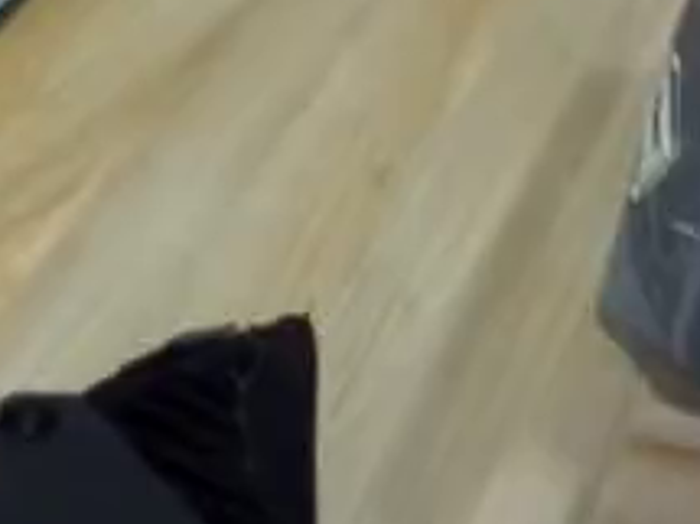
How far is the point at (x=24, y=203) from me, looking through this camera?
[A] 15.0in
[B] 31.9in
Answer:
[A] 15.0in
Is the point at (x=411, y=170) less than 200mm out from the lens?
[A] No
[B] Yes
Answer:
[A] No
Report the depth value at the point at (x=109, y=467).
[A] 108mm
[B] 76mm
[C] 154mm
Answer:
[C] 154mm
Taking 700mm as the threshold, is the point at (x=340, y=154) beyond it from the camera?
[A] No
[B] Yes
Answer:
[A] No
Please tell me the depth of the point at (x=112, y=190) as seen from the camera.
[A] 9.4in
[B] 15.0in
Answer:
[B] 15.0in
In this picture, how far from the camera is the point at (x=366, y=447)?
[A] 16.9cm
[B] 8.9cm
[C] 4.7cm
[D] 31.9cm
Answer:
[D] 31.9cm
